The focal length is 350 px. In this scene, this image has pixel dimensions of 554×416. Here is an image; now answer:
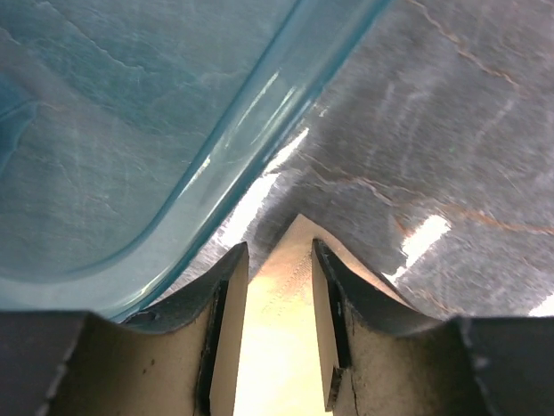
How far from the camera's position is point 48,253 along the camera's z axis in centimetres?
20.0

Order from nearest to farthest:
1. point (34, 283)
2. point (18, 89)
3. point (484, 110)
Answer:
point (484, 110)
point (18, 89)
point (34, 283)

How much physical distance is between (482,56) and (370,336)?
109 mm

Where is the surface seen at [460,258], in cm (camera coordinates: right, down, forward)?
(7.3, 2.0, 13.7)

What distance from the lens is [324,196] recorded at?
0.14 metres

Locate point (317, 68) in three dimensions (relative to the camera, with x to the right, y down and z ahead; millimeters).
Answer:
(15, -52, 129)

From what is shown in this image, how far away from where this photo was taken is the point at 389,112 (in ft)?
0.42

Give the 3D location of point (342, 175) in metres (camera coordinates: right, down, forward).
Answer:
(0.026, -0.013, 0.139)

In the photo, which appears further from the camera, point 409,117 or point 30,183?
point 30,183

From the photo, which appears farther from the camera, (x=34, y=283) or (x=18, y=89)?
(x=34, y=283)

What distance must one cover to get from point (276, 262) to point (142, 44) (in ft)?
0.36

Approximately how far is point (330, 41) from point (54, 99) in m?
0.13

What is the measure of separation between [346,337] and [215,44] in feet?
0.39

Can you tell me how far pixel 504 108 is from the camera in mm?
117

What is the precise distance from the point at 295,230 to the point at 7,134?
0.16m

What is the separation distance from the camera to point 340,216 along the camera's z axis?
14.5 centimetres

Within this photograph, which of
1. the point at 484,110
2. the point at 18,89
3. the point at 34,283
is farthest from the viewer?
the point at 34,283

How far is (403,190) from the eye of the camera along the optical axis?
13.5 centimetres

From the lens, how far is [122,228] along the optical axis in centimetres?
17.9

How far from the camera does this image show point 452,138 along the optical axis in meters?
0.12

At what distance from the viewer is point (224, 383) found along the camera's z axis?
8.8cm
